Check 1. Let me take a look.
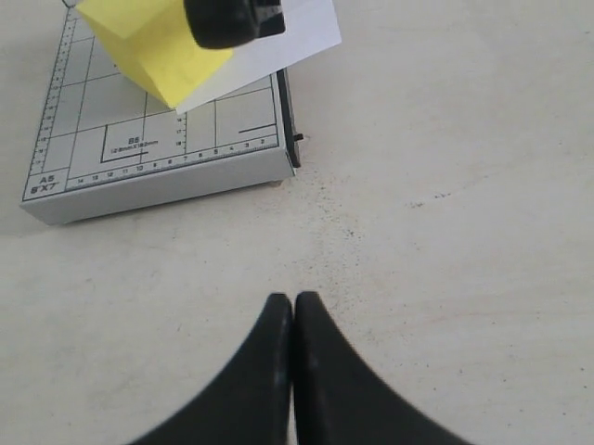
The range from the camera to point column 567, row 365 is 22cm.
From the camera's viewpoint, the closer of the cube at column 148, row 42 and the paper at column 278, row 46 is the cube.
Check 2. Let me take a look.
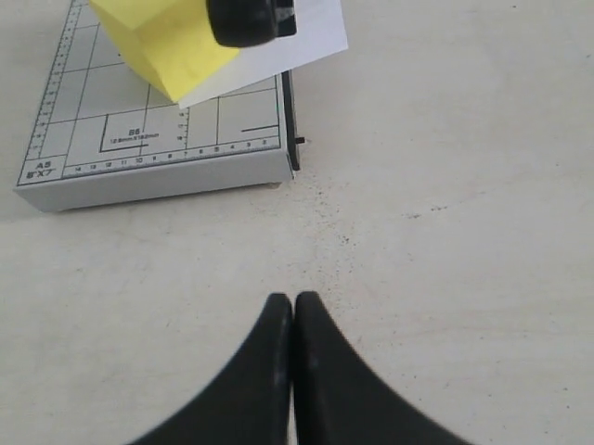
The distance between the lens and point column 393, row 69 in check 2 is 35cm.
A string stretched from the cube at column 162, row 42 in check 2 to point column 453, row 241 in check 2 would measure 21cm.
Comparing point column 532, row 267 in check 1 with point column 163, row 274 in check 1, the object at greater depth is point column 163, row 274 in check 1.
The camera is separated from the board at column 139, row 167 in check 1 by 29cm.
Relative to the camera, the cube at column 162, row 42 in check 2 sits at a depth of 28cm.
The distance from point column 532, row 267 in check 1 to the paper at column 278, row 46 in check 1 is 21cm.
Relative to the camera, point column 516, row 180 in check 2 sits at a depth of 28cm.
